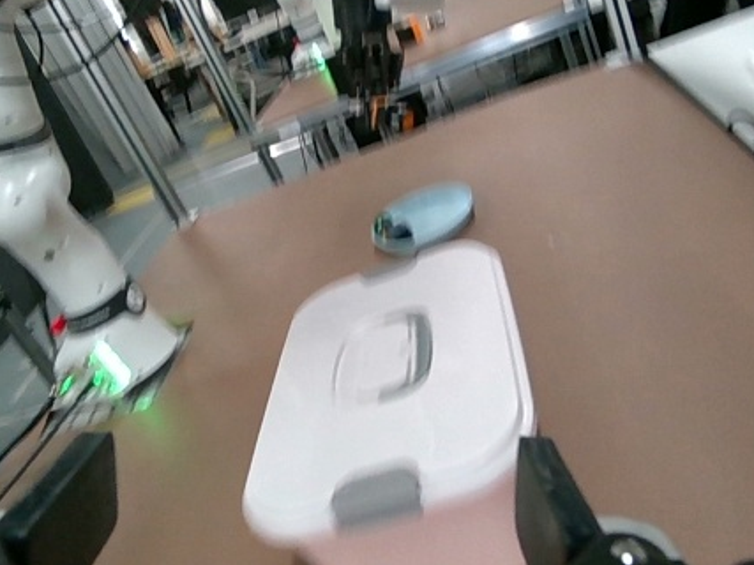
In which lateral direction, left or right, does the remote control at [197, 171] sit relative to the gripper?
I can't find the remote control in this picture.
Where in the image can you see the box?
[401, 428]
